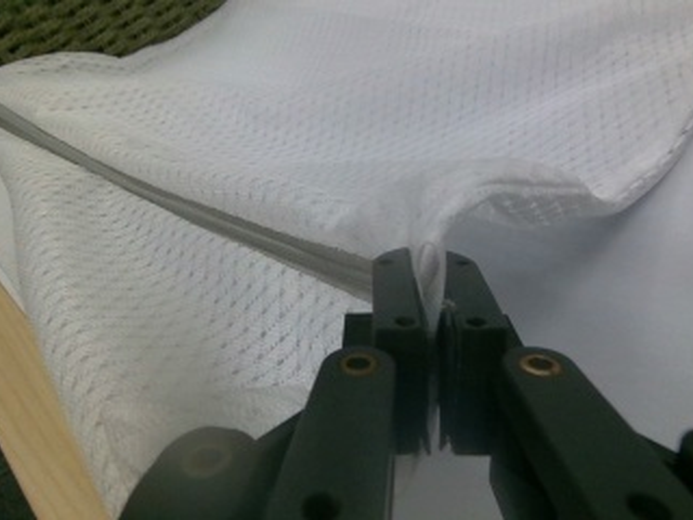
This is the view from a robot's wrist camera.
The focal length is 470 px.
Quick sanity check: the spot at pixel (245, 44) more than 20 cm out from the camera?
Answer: yes
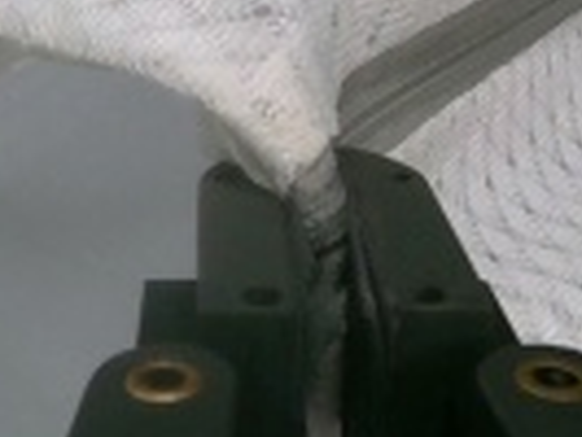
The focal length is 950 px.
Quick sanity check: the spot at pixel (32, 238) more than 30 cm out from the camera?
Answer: no
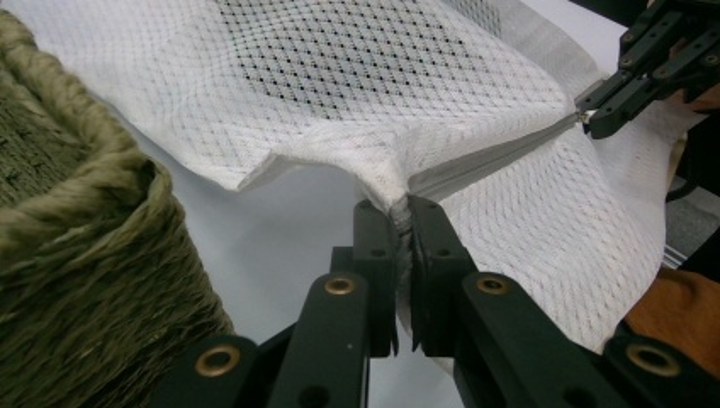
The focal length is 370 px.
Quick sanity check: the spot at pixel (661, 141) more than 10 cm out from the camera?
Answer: yes
